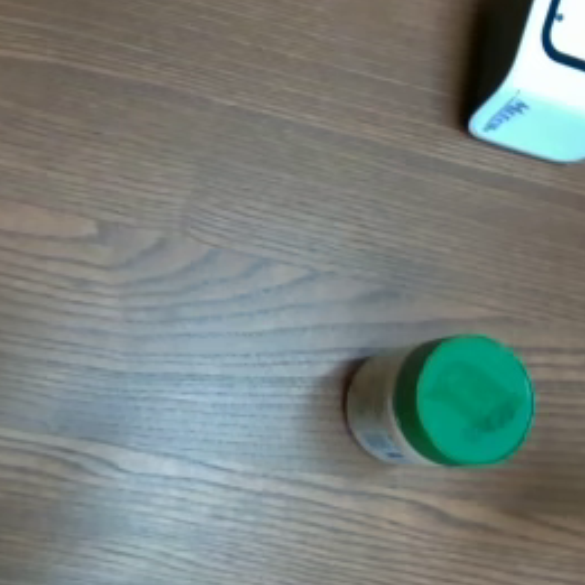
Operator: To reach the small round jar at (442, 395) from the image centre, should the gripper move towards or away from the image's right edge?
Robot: Towards.
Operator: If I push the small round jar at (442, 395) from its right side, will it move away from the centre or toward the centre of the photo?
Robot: Toward the centre.
